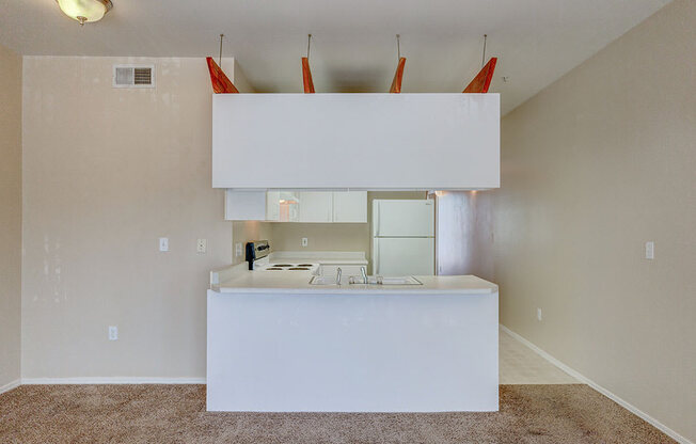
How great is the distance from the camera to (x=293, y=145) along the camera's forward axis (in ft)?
8.92

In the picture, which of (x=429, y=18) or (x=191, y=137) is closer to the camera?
(x=429, y=18)

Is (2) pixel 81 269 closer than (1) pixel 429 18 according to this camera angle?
No

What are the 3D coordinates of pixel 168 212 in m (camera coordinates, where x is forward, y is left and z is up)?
(3.00, 1.50, 0.08)

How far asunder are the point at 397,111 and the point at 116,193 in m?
2.38

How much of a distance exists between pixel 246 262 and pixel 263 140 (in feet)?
3.88

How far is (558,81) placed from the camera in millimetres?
3334

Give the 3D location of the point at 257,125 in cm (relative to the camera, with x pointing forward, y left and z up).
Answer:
(272, 68, 73)

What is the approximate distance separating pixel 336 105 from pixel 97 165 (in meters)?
2.05

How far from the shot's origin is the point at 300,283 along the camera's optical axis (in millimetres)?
2658

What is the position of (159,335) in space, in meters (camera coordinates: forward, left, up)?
(2.97, 1.56, -0.94)

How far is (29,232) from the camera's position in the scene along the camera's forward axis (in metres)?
2.93

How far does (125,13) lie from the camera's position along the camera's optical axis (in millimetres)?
2326

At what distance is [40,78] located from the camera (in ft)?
9.63

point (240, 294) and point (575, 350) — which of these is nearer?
point (240, 294)

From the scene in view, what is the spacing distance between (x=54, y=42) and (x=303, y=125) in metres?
1.96

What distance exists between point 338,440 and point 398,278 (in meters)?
1.24

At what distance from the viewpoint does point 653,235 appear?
233 centimetres

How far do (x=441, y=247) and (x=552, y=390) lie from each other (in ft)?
10.1

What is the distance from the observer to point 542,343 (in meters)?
3.59

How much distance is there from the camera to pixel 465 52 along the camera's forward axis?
2871 mm
